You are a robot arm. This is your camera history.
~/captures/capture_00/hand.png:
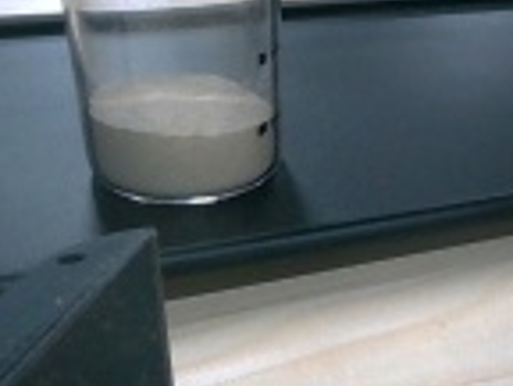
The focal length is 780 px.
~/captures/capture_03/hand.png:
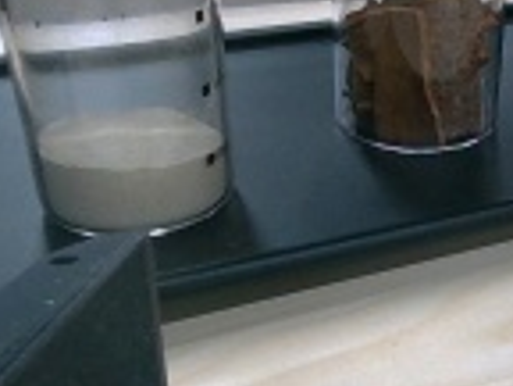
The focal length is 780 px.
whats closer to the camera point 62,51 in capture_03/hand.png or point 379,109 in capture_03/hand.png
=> point 62,51 in capture_03/hand.png
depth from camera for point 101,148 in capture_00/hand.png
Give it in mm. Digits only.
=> 239
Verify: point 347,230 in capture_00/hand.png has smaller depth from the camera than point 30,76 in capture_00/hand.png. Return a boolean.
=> true
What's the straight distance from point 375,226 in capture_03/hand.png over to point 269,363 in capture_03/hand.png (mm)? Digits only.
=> 53
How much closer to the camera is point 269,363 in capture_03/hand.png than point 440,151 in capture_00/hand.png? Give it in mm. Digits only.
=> 61
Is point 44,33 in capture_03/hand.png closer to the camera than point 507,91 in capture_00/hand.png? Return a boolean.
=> true
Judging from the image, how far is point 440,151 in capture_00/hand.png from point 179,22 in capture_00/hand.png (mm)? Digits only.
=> 103
